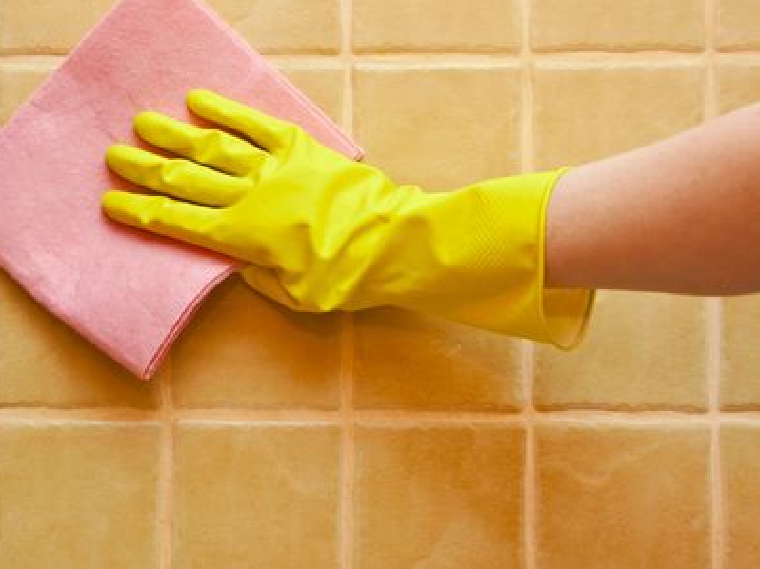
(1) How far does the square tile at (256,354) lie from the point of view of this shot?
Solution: about 0.813 meters
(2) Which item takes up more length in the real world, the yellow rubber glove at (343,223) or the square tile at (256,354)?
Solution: the yellow rubber glove
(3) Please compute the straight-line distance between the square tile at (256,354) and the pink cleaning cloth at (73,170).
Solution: about 0.154 meters
